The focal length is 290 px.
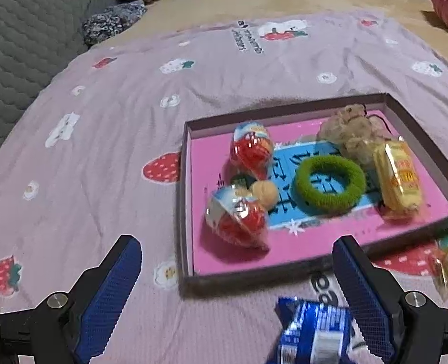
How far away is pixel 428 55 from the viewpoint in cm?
50.0

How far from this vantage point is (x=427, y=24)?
0.678 meters

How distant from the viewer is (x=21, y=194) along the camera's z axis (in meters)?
0.370

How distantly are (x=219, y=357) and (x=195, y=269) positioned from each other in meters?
0.088

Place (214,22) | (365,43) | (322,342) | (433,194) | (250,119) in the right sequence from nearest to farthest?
(322,342), (433,194), (250,119), (365,43), (214,22)

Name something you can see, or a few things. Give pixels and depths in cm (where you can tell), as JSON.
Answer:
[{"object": "yellow wrapped snack", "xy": [396, 175], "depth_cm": 26.2}, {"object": "lilac strawberry-print sheet", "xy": [91, 129], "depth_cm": 46.4}, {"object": "blue foil packet", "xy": [311, 341], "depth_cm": 19.0}, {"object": "beige fluffy scrunchie", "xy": [354, 129], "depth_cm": 31.3}, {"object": "green fuzzy ring", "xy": [330, 184]}, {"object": "small tan ball", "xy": [266, 193], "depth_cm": 29.4}]

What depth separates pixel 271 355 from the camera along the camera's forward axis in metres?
0.206

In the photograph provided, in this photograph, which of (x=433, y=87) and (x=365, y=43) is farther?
(x=365, y=43)

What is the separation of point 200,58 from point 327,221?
465mm

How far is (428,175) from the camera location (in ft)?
0.966

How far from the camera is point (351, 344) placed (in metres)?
0.198

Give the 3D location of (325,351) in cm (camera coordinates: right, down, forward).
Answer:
(7.1, 12.4, 18.0)

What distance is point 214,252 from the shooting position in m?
0.284

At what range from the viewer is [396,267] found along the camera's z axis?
23.6 centimetres

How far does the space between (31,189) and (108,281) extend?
38.3 cm

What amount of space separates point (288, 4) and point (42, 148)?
946 millimetres

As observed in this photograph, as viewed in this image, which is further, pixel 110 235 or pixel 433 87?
pixel 433 87

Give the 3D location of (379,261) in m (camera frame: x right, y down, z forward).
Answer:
(0.146, 0.078, 0.246)
